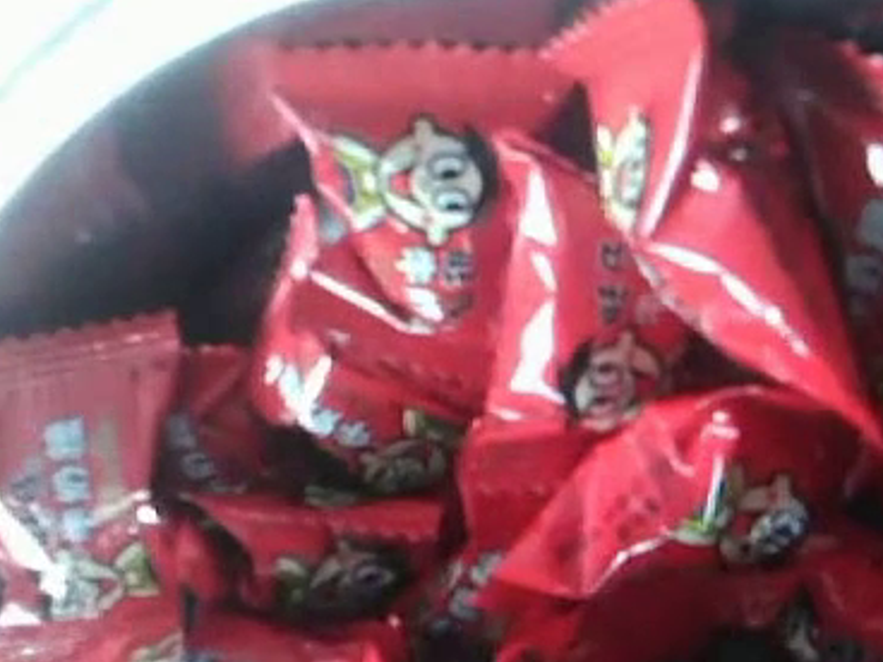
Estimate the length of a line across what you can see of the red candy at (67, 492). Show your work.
Real span ≈ 3.4 cm
Edge pixels: (41, 337), (88, 616)
Apparent span = √((88 - 41)² + (616 - 337)²) = 283 px
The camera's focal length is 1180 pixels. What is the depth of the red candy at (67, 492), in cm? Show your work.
Depth = focal length · real span / apparent span = 1180 · 3.4 / 283 = 14.2 cm
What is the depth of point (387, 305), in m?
0.131
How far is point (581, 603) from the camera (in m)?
0.130
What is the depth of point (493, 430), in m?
0.128
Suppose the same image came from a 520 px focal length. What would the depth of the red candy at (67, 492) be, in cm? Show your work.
Depth = focal length · real span / apparent span = 520 · 3.4 / 283 = 6.2 cm
